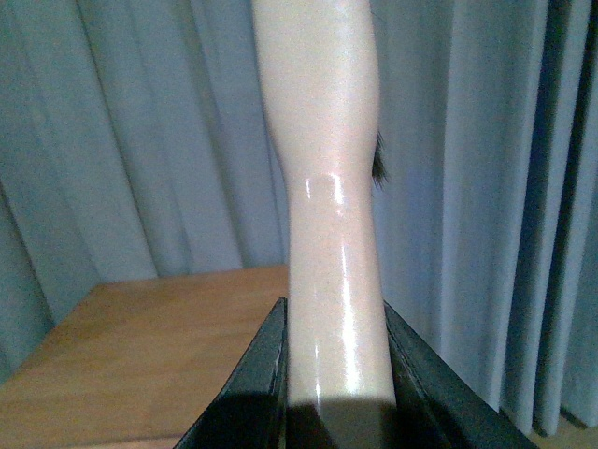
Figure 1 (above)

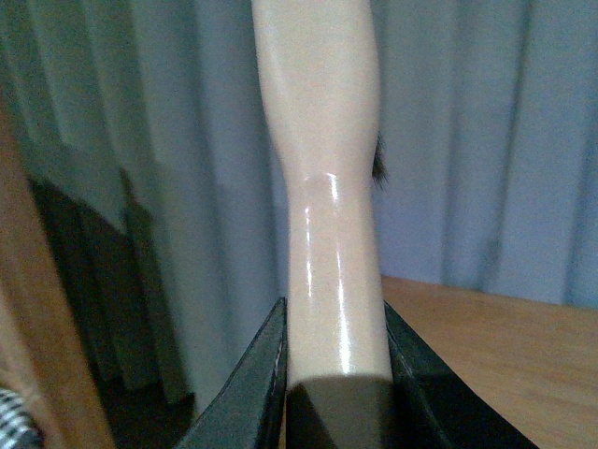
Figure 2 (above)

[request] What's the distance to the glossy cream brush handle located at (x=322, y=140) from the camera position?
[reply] 98 millimeters.
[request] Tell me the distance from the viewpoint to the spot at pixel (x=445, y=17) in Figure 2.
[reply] 550 millimeters.
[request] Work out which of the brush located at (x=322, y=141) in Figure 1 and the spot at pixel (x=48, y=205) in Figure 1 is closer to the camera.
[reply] The brush located at (x=322, y=141) in Figure 1.
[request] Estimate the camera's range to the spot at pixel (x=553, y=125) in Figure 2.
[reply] 507 millimeters.
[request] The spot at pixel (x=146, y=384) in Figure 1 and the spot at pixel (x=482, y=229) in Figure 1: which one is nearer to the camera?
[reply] The spot at pixel (x=146, y=384) in Figure 1.
